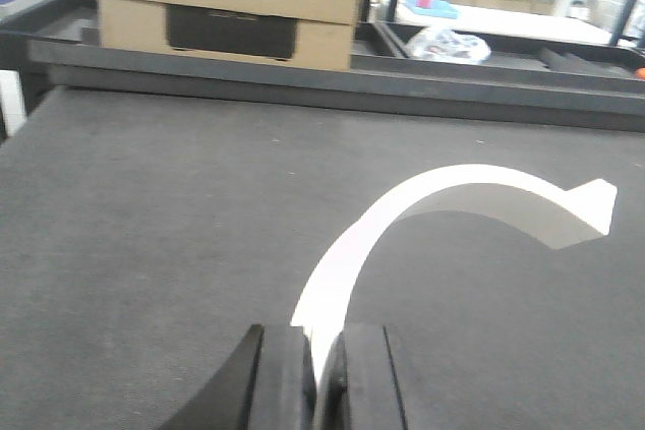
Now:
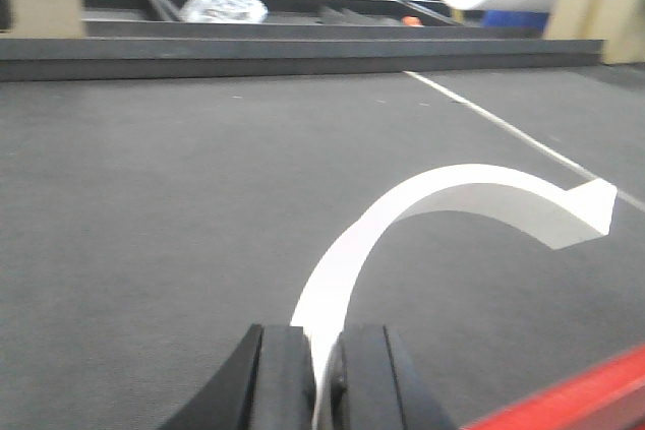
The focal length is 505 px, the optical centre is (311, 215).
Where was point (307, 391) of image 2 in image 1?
on the gripper
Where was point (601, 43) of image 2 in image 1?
out of view
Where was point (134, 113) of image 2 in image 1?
[376, 137]
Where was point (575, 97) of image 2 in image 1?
out of view
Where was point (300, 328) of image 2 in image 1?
on the gripper
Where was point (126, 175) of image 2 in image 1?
[372, 188]
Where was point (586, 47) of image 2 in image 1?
out of view
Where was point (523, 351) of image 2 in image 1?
out of view
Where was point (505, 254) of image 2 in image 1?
out of view
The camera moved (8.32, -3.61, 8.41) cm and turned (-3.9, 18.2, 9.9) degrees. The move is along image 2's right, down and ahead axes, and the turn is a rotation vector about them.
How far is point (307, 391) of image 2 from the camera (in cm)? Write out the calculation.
Match in image 1: it moves with the camera, so can't triangulate
Estimated depth ~ 10.1 cm
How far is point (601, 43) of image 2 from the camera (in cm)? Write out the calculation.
Match in image 1: out of view, so can't triangulate
Estimated depth ~ 153.8 cm
